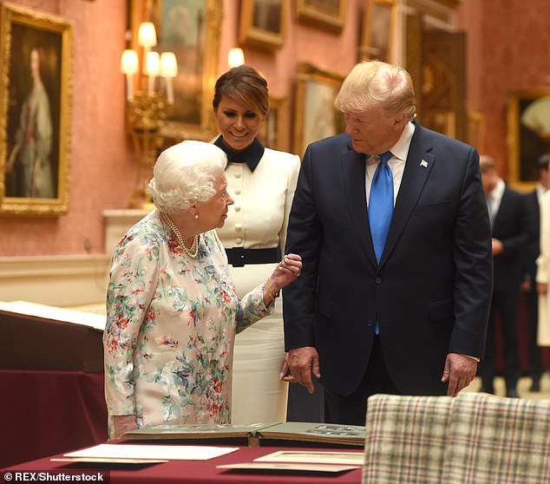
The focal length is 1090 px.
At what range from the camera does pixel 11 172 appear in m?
6.94

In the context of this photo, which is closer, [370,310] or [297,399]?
[370,310]

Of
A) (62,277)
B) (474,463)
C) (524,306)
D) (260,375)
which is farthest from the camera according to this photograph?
(524,306)

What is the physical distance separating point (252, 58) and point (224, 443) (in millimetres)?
7798

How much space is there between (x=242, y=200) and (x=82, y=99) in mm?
3462

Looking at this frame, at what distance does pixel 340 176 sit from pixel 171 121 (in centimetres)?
490

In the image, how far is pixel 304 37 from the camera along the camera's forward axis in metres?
11.5

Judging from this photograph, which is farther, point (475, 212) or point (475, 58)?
point (475, 58)

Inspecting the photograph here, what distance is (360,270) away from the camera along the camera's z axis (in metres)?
3.87

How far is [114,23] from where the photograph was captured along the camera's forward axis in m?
8.04

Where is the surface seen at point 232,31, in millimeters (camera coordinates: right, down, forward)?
(-384, -1922, 9922)

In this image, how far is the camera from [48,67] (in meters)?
7.23

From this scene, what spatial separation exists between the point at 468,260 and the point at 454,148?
416mm

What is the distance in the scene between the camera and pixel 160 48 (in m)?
8.50

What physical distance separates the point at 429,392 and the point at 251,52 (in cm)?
682

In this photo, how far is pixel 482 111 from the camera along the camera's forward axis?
18641 mm

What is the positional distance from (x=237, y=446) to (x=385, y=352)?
114cm

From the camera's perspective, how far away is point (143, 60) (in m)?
8.22

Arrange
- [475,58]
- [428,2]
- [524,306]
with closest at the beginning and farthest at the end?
[524,306], [428,2], [475,58]

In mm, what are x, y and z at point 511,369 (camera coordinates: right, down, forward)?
(2281, 1234, 10477)

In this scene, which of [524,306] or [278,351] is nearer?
[278,351]

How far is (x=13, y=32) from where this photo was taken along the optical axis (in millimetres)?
6859

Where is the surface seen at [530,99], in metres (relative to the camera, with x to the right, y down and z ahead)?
(4.26, -2.38, 18.12)
